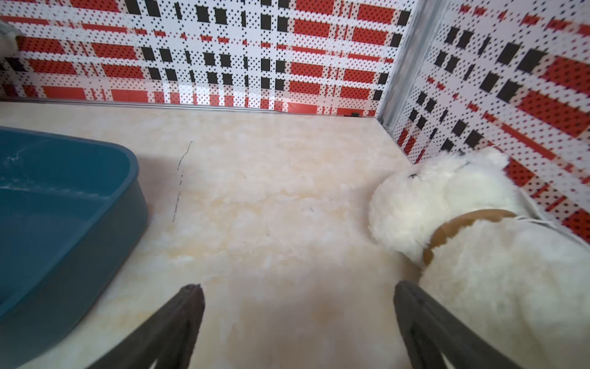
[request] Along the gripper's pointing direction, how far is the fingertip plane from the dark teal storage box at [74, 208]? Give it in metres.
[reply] 0.117 metres
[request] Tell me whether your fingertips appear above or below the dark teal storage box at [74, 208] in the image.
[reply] below
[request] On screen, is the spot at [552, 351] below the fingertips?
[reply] yes
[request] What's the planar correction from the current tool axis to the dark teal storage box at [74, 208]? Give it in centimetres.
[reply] 23.5 centimetres to the left, 3.2 centimetres down
